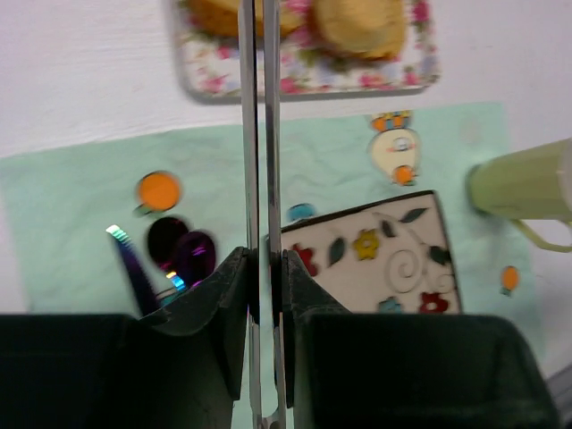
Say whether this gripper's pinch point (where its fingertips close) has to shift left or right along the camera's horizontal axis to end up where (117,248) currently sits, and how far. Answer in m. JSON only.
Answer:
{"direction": "left", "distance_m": 0.125}

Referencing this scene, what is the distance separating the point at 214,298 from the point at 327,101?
0.314 meters

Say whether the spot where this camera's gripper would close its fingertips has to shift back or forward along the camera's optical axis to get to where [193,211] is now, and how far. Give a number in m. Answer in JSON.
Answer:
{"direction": "forward", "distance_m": 0.157}

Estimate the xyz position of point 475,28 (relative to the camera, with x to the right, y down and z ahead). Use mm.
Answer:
(256, -248, 454)

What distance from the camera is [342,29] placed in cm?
31.3

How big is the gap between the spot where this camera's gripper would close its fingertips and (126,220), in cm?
18.2

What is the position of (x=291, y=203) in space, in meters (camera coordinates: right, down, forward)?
(0.012, -0.014, 0.342)

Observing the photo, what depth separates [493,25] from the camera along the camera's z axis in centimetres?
46.8

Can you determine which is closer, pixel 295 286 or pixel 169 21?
pixel 295 286

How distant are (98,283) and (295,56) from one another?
0.904 feet

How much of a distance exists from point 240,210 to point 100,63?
0.548ft

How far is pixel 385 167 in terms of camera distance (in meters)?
0.387

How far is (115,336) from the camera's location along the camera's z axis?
0.035m

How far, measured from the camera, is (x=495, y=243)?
45.1 centimetres

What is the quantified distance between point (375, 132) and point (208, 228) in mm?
211

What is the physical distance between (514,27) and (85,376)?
635 millimetres

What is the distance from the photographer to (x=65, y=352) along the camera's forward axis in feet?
0.106

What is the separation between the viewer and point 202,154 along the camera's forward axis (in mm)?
311

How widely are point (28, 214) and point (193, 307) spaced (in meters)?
0.244

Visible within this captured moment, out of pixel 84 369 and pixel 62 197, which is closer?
pixel 84 369

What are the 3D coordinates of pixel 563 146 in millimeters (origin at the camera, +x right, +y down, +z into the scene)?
(277, -70, 338)

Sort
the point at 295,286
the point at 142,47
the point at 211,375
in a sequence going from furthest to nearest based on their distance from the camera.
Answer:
1. the point at 142,47
2. the point at 295,286
3. the point at 211,375

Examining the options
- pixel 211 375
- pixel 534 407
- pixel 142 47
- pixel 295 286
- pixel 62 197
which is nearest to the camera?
pixel 534 407

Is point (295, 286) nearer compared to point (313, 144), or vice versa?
point (295, 286)

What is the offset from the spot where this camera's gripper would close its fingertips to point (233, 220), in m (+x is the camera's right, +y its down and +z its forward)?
(-0.036, -0.015, 0.170)

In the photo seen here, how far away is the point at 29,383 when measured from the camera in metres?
0.031

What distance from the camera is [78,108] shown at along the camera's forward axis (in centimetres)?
27.6
